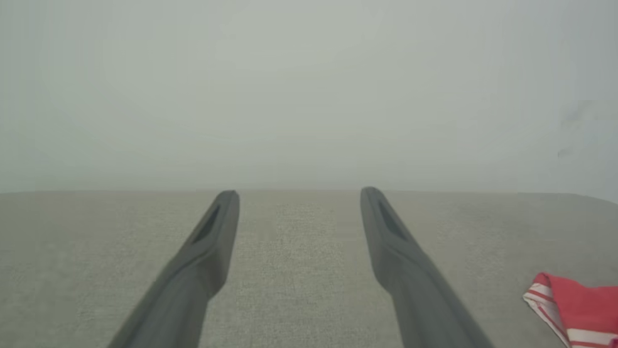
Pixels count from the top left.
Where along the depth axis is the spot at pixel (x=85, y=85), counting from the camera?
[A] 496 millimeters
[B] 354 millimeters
A
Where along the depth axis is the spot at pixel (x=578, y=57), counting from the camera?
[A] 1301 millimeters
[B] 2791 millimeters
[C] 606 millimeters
C
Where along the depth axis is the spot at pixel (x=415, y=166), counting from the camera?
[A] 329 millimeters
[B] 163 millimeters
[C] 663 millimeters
C
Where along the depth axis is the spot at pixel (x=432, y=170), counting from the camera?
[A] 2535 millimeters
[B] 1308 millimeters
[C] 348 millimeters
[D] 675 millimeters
D
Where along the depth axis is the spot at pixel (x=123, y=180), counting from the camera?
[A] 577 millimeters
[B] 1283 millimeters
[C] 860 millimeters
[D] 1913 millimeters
A
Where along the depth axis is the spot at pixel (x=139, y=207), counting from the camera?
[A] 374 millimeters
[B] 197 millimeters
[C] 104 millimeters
A
